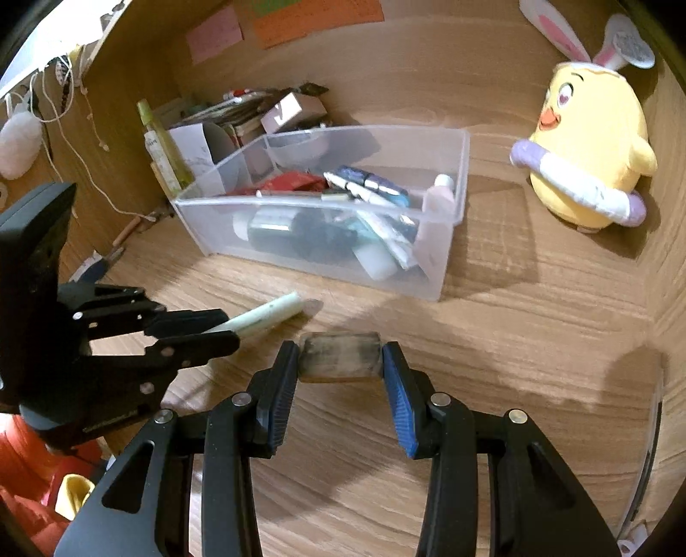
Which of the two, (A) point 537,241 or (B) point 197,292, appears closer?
(A) point 537,241

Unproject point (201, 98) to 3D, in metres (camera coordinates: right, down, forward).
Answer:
(-0.290, -0.397, 0.405)

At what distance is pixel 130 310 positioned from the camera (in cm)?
13.0

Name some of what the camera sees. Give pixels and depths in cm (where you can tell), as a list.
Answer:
- green bottle [164,142]: 31.5 cm
- yellow plush chick [588,150]
- small grimy eraser-like block [340,355]: 12.1 cm
- bin [441,266]: 15.1 cm

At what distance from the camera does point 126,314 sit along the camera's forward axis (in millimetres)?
129

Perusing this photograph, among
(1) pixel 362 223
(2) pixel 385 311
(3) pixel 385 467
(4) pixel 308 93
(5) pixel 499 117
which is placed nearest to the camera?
(3) pixel 385 467

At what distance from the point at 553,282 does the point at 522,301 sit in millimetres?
40

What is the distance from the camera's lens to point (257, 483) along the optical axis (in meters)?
0.117

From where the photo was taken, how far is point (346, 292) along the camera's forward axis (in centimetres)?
20.2

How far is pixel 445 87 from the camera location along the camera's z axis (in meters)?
0.256

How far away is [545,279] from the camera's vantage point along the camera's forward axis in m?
0.165

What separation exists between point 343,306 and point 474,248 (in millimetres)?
122

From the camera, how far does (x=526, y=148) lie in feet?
0.562

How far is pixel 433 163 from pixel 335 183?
10.8cm

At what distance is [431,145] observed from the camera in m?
0.231

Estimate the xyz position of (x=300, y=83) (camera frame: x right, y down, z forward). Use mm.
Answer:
(-60, -321, 332)

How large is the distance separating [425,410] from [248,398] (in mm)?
57

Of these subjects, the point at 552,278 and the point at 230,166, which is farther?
the point at 230,166
